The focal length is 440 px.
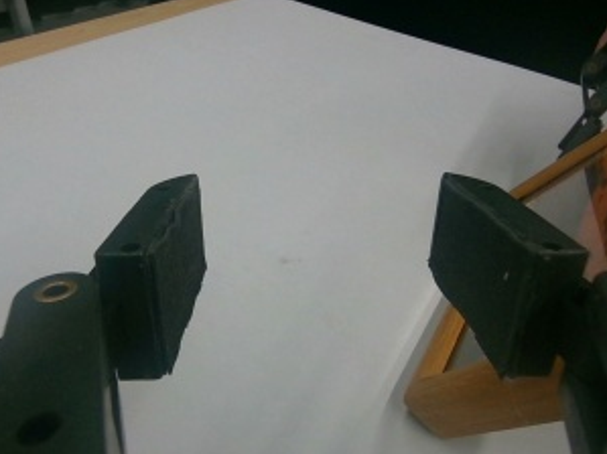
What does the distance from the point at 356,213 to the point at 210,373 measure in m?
0.14

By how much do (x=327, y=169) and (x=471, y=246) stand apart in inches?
8.55

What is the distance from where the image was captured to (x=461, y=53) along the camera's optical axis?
21.25 inches

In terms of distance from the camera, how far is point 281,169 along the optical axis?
11.68 inches

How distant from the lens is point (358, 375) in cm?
18.9

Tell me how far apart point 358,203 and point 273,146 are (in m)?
0.08

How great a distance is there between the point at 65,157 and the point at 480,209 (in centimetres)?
26.6

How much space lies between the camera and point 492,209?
88mm

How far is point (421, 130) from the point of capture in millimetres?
365

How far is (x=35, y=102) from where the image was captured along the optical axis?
320mm

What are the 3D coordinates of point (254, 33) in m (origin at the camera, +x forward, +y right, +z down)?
(0.494, -0.055, -0.219)

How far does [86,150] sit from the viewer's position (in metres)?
0.28

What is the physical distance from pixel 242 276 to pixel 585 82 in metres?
0.24

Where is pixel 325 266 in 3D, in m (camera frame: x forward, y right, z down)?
(0.235, 0.012, 0.021)

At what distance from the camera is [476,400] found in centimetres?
15.2

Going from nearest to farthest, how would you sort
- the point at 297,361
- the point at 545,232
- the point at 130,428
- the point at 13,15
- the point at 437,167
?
the point at 545,232
the point at 130,428
the point at 297,361
the point at 437,167
the point at 13,15

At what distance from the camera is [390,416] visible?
177 mm

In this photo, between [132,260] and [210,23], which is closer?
[132,260]

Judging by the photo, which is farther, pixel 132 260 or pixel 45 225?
pixel 45 225

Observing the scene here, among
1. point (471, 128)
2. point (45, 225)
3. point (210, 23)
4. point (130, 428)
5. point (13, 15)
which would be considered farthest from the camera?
point (13, 15)

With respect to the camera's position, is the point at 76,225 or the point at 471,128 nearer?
the point at 76,225

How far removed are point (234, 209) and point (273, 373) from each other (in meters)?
0.11

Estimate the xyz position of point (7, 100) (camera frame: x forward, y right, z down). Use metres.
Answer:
(0.318, -0.220, -0.094)
